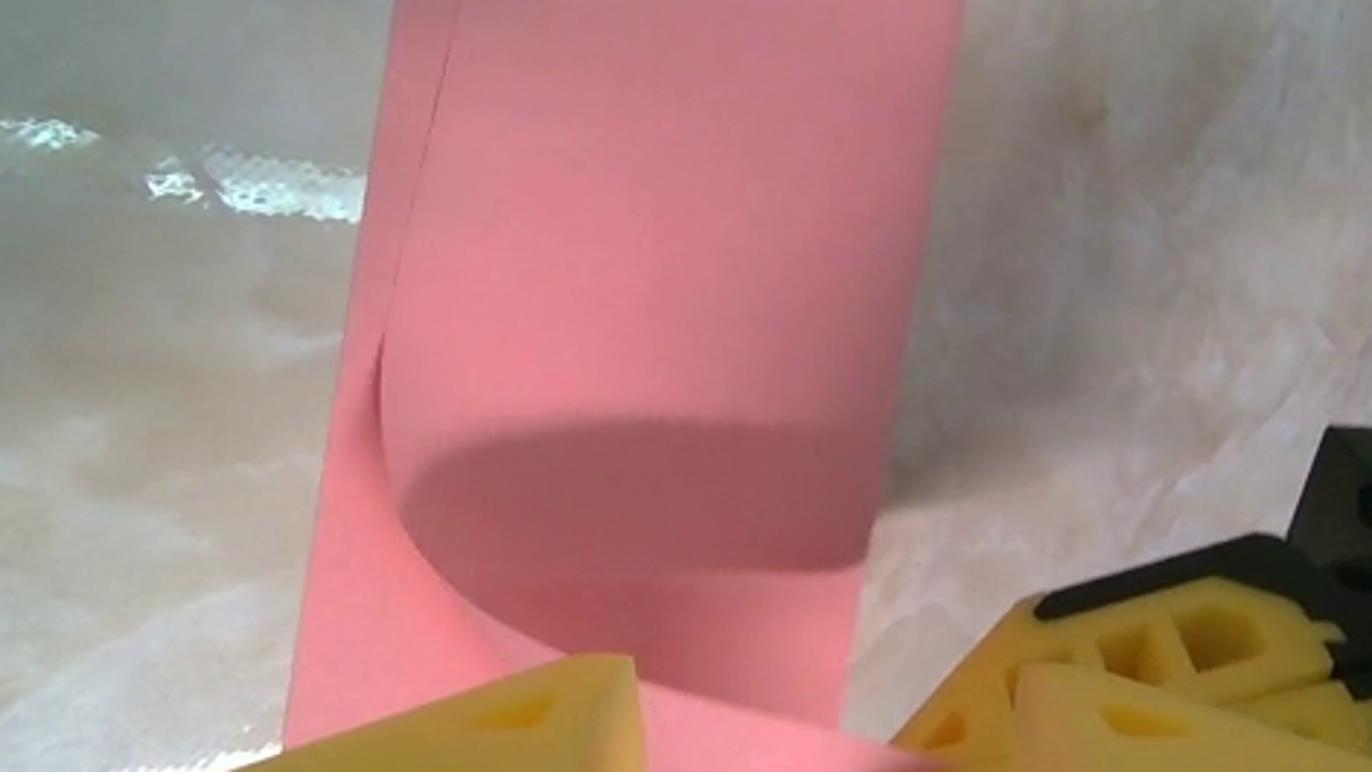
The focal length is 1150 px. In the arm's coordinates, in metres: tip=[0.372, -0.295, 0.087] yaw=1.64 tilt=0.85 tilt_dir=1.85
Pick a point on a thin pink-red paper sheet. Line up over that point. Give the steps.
Thin pink-red paper sheet: pixel (680, 10)
Where the gripper would land: (396, 461)
Offset right in the picture ≈ 0.047 m
Offset up in the picture ≈ 0.052 m
Picture right, in the arm's axes = (cos(yaw), sin(yaw)) = (cos(1.64), sin(1.64)) = (-0.069, 0.998)
Picture up, in the arm's axes = (-sin(yaw), cos(yaw)) = (-0.998, -0.069)
Move = offset right × picture right + offset up × picture up = 0.047 × (-0.069, 0.998) + 0.052 × (-0.998, -0.069) = (-0.055, 0.043) m
New position = tip + move = (0.372, -0.295) + (-0.055, 0.043) = (0.317, -0.252) m
Length of the move = √((-0.055)² + 0.043²) = 0.070 m
Already lined up (within 0.02 m)? 0.070 ≥ 0.02, so no
